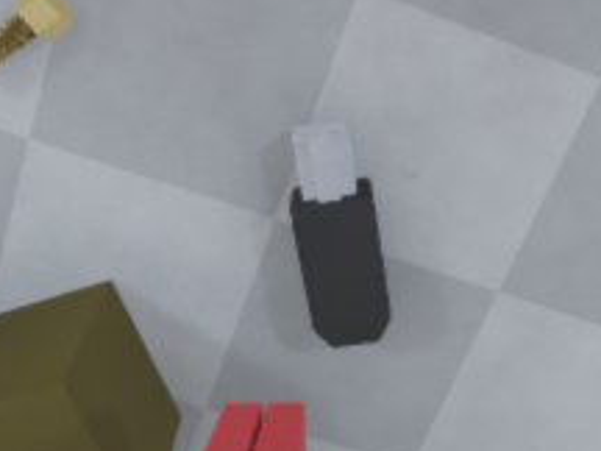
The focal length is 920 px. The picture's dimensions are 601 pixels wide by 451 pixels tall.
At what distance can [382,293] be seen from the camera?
0.208 m

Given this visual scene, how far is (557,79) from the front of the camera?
0.197 m

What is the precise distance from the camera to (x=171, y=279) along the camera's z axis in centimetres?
22.3

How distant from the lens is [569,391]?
0.232 m

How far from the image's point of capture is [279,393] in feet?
0.774

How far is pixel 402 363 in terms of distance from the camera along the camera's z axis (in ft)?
0.756

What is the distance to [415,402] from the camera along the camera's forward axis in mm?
235
